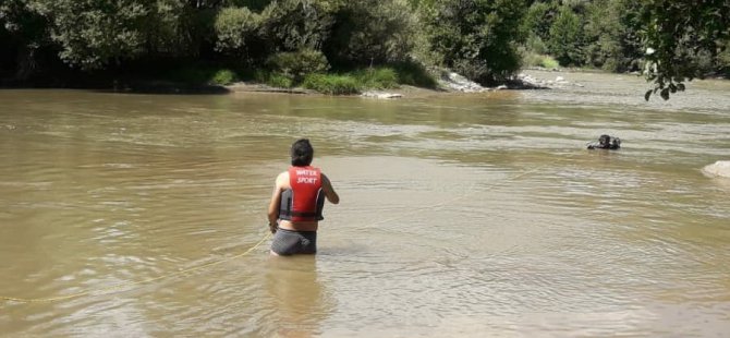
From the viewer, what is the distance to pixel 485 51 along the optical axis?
46.9 m

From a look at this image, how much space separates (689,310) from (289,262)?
12.4 ft

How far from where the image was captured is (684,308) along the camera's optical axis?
7180 millimetres

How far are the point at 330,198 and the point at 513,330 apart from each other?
8.25 ft

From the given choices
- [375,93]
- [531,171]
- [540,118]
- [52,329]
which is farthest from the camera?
[375,93]

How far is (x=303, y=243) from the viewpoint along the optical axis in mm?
8305

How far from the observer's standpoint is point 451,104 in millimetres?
34000

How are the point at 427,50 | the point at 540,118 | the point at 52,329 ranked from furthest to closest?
the point at 427,50
the point at 540,118
the point at 52,329

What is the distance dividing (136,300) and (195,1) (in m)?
34.4

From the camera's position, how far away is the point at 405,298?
728 cm

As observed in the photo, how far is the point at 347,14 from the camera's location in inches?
1597

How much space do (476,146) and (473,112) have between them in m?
10.5

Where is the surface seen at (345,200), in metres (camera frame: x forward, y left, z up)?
(12.22, 0.29, -0.47)

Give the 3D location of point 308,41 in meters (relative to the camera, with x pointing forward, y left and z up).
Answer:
(39.97, 2.75, 6.22)

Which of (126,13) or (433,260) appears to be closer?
(433,260)

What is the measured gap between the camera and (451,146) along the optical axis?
19281 millimetres

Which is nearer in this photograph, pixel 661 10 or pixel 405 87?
pixel 661 10

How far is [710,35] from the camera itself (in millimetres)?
7812

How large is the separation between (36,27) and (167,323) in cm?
3113

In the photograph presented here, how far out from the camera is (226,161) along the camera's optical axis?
15664 mm

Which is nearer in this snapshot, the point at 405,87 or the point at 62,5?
the point at 62,5

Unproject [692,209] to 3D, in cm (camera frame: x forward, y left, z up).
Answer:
(1202, -483, -60)

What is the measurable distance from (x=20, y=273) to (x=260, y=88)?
3037cm
